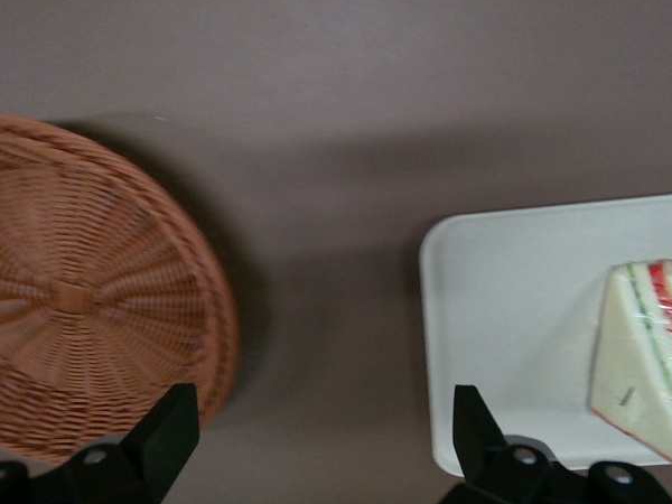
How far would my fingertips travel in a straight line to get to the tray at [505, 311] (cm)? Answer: 24.4
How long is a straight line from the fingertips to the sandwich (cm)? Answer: 27.0
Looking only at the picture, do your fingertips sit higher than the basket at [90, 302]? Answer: no
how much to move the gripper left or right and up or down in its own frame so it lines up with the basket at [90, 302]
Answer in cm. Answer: 21.4 left and 2.4 down
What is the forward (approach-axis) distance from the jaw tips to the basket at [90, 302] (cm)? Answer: 19.8
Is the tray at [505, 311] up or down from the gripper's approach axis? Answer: down
